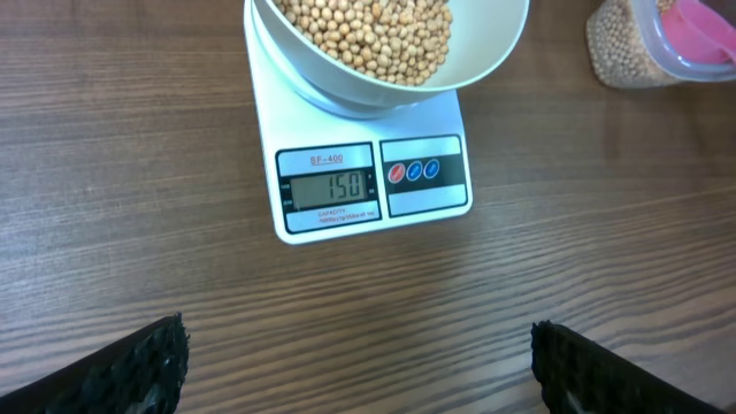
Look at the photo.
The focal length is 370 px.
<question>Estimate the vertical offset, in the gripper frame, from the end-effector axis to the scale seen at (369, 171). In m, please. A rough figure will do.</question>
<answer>Down 0.02 m</answer>
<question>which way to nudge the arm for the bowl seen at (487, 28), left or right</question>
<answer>Right</answer>
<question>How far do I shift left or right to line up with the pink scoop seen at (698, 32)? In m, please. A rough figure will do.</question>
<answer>Right 0.29 m</answer>
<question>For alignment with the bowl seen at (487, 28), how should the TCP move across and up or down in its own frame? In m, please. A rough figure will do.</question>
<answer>Right 0.08 m and up 0.07 m</answer>
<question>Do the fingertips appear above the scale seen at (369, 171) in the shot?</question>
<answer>No</answer>
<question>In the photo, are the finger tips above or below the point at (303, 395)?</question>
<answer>Above</answer>
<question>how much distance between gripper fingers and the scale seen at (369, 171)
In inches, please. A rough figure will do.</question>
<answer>Approx. 7 in</answer>
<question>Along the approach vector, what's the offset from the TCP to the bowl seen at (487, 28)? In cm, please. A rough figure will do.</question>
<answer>Approx. 20 cm</answer>
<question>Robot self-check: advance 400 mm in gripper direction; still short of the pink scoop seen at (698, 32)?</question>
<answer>No</answer>
